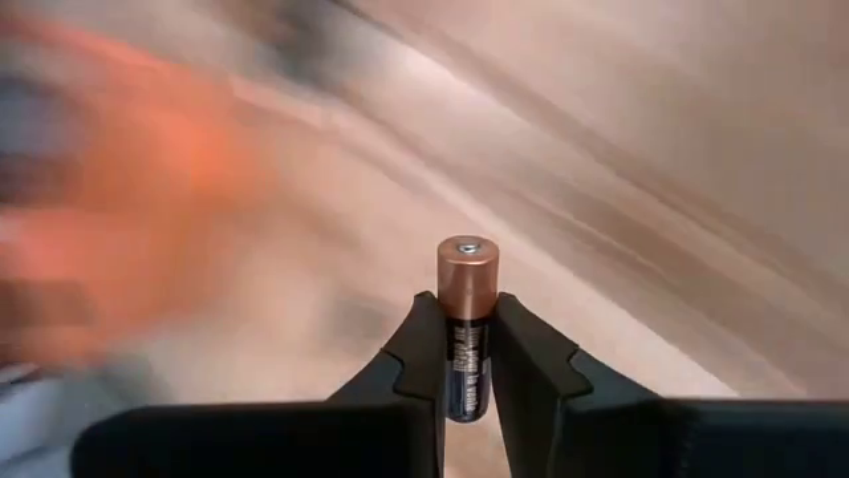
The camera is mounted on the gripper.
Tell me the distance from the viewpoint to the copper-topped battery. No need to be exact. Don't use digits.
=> four inches
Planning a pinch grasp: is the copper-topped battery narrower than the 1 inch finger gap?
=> yes
